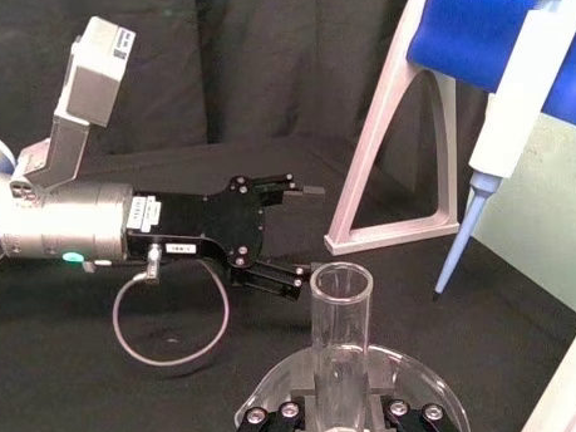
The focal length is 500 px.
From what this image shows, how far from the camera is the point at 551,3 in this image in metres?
0.281

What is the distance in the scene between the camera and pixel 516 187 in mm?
865

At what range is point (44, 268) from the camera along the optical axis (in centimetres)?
49.4

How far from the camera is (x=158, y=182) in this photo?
0.675 m

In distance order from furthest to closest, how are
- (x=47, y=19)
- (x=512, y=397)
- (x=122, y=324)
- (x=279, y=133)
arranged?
(x=279, y=133) → (x=47, y=19) → (x=122, y=324) → (x=512, y=397)

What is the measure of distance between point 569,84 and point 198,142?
0.580 m

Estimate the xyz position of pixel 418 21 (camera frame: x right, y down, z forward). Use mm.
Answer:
(116, -173, 434)

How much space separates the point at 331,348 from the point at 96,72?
7.33 inches

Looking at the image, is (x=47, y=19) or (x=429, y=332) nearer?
(x=429, y=332)

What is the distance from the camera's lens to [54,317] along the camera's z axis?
0.432 metres

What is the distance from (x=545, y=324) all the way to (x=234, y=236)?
0.992ft

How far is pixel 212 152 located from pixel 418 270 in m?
0.390

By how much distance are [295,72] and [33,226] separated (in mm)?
550

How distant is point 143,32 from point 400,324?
516mm

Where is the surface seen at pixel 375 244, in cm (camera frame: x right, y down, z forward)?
(9.7, 3.1, 54.4)

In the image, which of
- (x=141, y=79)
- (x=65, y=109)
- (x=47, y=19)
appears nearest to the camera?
(x=65, y=109)

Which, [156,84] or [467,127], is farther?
[467,127]

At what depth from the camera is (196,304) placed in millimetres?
450

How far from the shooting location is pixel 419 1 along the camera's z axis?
16.86 inches

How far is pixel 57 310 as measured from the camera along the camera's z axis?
1.439 ft

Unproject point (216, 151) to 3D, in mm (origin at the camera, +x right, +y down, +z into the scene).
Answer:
(-111, -101, 773)

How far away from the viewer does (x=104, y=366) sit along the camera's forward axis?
1.266ft
